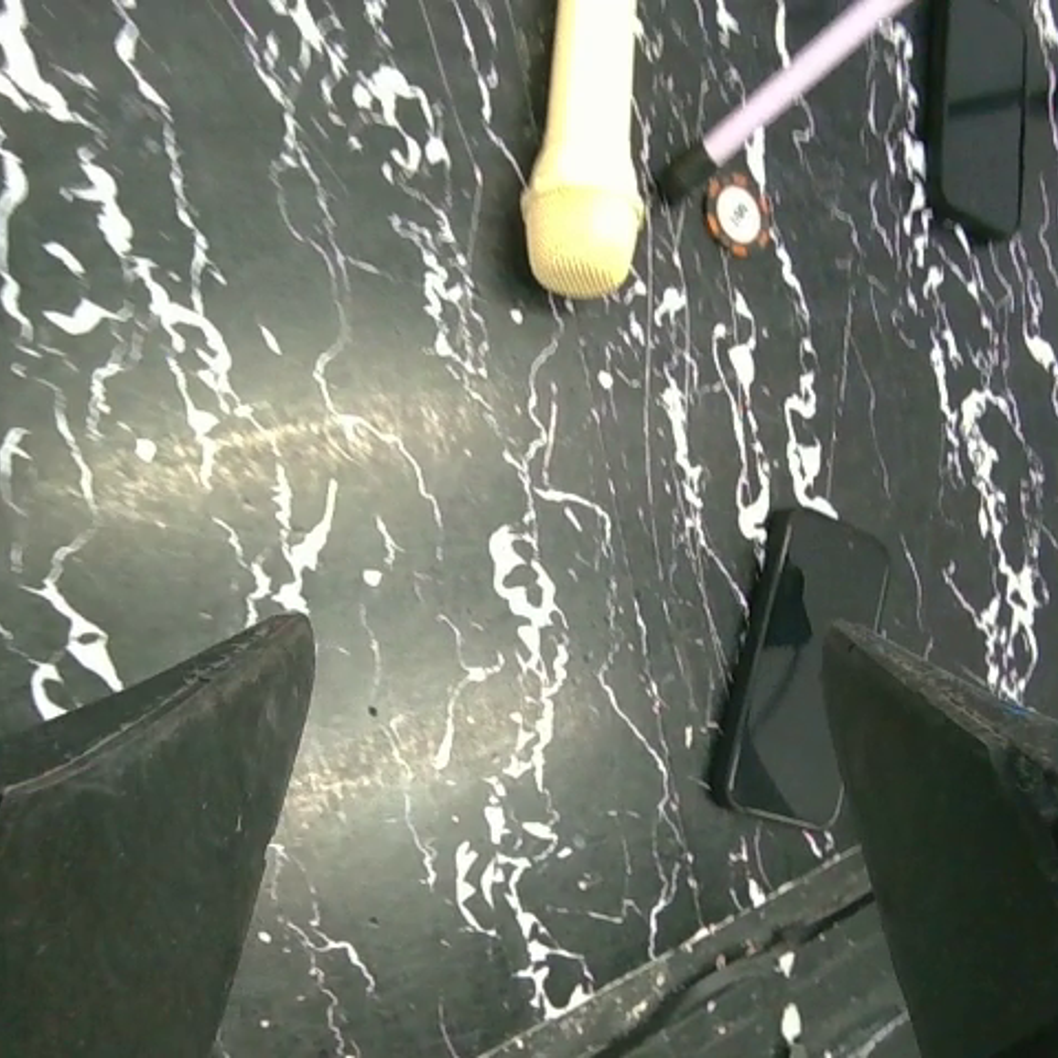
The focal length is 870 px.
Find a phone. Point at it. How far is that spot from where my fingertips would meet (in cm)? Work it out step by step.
Where the fingertips would meet: at (565, 641), depth: about 14.9 cm
Phone: at (825, 571), depth: about 43.3 cm
Forward = object depth - fingertip depth = 43.3 - 14.9 = 28.4 cm
Right of the fingertips: about 12.6 cm
Down from the fingertips: about 0.0 cm
Distance = sqrt(forward^2 + right^2 + down^2) = sqrt(28.4^2 + 12.6^2 + 0.0^2) = 31.1 cm
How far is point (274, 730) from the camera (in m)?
0.132
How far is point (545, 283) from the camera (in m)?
0.354
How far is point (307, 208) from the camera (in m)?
0.326
